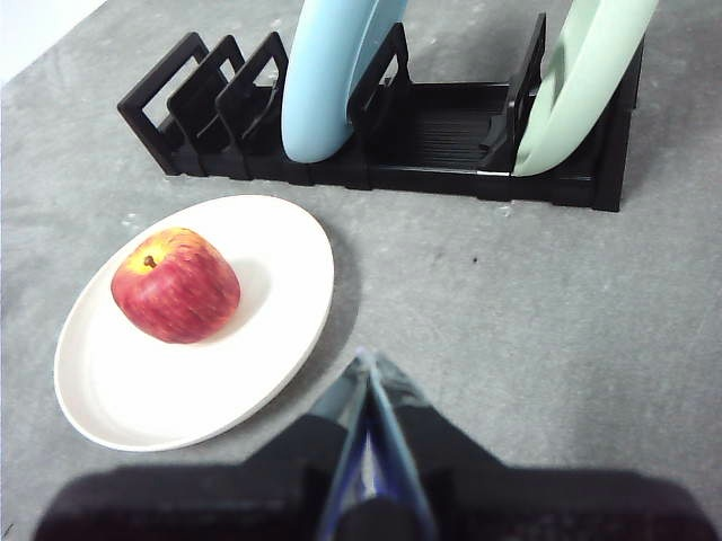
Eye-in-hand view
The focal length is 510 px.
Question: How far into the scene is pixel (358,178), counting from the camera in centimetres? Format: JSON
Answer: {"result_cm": 40.1}

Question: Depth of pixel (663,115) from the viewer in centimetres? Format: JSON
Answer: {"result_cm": 36.9}

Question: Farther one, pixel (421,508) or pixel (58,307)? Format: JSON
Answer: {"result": "pixel (58,307)"}

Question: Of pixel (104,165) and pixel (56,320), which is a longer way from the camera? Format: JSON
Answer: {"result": "pixel (104,165)"}

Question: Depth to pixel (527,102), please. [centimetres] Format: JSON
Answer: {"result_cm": 38.7}

